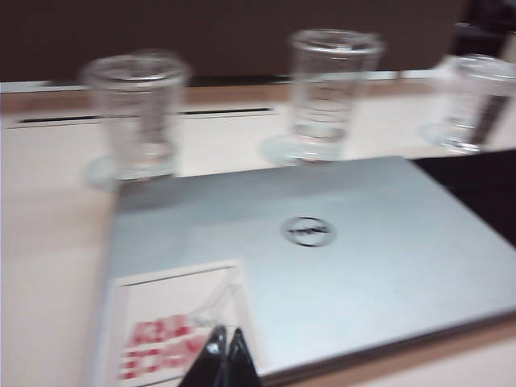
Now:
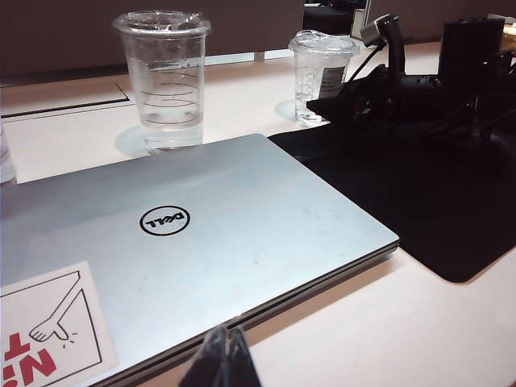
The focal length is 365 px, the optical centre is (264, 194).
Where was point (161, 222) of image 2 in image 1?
[305, 233]
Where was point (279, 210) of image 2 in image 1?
[428, 242]
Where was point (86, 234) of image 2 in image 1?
[238, 232]
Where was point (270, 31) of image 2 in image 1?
[417, 49]
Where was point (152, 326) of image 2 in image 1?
[299, 337]
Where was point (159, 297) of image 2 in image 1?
[305, 309]
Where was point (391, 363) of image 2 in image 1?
out of view
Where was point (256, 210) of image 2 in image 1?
[403, 239]
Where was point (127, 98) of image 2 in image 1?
[272, 108]
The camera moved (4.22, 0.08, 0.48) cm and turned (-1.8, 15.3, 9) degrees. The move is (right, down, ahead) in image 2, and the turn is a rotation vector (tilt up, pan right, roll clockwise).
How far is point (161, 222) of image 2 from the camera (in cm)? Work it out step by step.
In image 1: (305, 233)
Lens distortion: small
Without the rotation = (305, 233) rotated by (1.8, -15.3, -9) degrees = (212, 222)
Shift in x = 212 - 161 = 51 px
Pixels from centre = 212 - 264 = -52 px
Depth = (focal length × move right - pixels from centre × move ahead) / shift = (365 × 4.22 - (-52) × 0.48) / 51 = (1540.3 - (-24.96)) / 51 = 1565.26 / 51 = 30.7 cm
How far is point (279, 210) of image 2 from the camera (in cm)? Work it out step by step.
In image 1: (428, 242)
Lens distortion: small
Without the rotation = (428, 242) rotated by (1.8, -15.3, -9) degrees = (325, 210)
Shift in x = 325 - 279 = 46 px
Pixels from centre = 325 - 264 = 61 px
Depth = (focal length × move right - pixels from centre × move ahead) / shift = (365 × 4.22 - 61 × 0.48) / 46 = (1540.3 - 29.28) / 46 = 1511.02 / 46 = 32.8 cm
